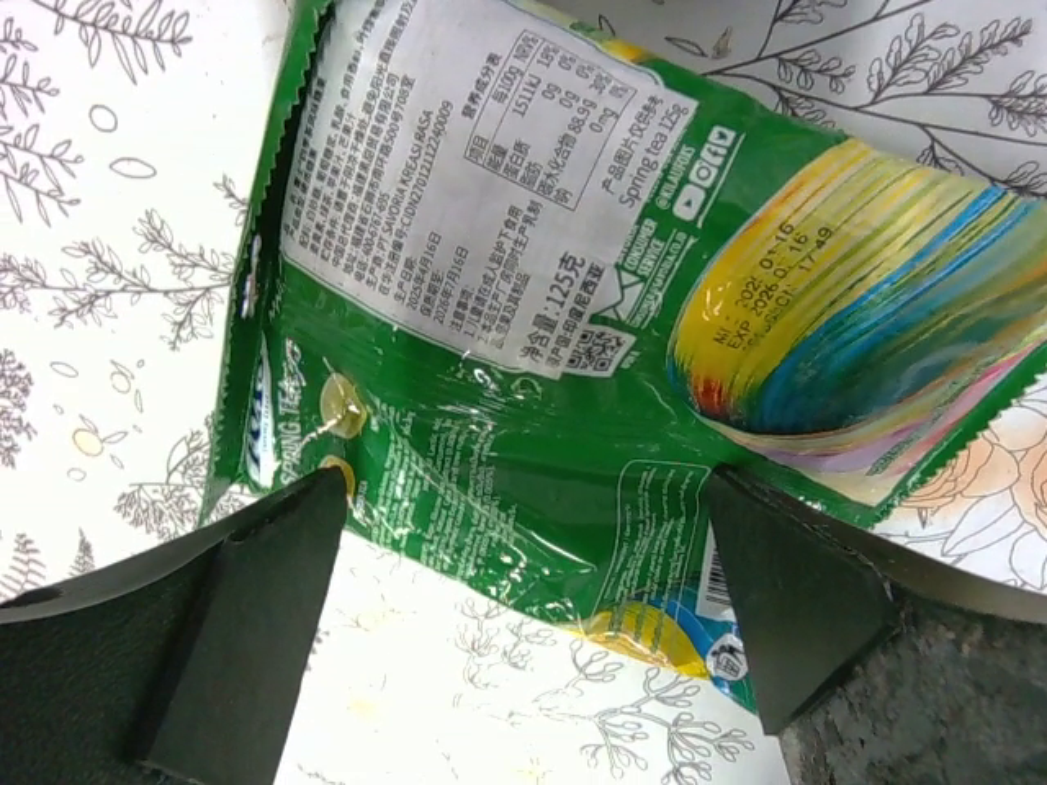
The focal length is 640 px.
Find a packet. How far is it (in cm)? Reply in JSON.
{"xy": [524, 327], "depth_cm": 11.6}
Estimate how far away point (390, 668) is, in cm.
20.2
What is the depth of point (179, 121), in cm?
14.0
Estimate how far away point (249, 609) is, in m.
0.099
